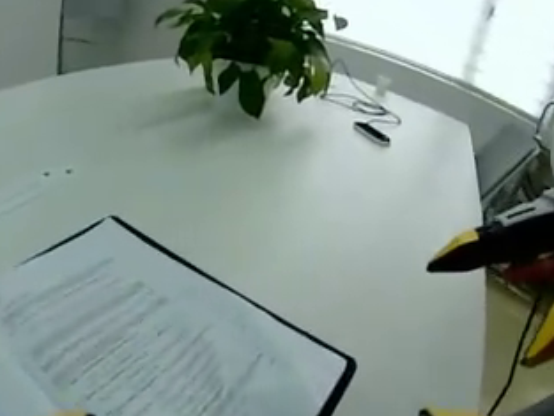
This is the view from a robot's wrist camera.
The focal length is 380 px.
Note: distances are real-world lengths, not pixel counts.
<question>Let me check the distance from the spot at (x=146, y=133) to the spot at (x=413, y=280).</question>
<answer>52.0 centimetres.</answer>
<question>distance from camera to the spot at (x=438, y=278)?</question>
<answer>46.4 centimetres.</answer>
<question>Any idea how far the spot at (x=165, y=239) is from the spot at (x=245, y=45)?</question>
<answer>50.2 centimetres.</answer>
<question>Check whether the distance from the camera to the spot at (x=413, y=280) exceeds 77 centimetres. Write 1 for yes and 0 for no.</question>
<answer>0</answer>
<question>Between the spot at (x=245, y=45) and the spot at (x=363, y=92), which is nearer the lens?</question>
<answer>The spot at (x=245, y=45).</answer>
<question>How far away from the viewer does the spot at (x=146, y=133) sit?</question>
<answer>65.8 centimetres.</answer>
